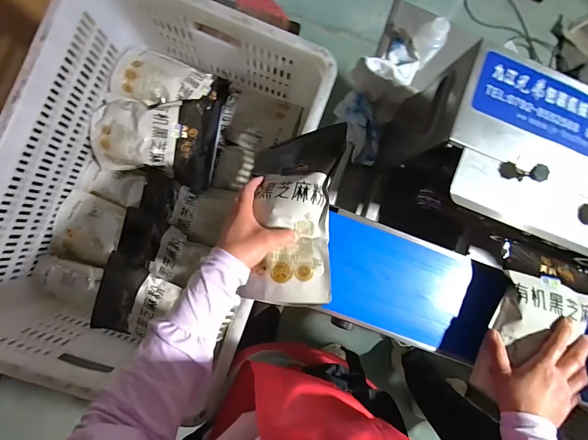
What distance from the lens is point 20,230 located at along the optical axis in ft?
1.830

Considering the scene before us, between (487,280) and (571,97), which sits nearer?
(571,97)

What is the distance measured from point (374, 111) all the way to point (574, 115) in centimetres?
30.2

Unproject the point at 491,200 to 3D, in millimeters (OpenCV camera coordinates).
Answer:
(230, -23, 378)

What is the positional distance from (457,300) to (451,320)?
0.032m

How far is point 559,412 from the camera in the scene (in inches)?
15.79

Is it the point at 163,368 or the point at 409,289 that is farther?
the point at 409,289

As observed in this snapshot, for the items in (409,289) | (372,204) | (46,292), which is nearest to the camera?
(409,289)

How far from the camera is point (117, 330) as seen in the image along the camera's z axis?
62.5cm

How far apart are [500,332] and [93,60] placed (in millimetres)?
785

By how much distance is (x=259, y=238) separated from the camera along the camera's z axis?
379 mm

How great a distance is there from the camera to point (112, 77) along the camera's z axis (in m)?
0.634

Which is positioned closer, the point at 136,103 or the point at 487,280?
the point at 487,280

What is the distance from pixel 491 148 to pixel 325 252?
0.230 m

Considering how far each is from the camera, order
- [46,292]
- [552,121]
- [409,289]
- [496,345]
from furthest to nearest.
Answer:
[46,292], [409,289], [496,345], [552,121]

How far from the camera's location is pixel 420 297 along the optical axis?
1.643 feet

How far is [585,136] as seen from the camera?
395 mm

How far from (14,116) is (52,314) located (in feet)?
1.253

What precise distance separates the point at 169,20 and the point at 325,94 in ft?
1.022

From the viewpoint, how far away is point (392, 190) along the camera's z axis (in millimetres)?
581

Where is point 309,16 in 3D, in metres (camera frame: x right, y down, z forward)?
(0.061, -0.829, 1.321)

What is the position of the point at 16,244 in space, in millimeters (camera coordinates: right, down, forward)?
(-478, 42, 560)

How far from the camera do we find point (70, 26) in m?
0.494
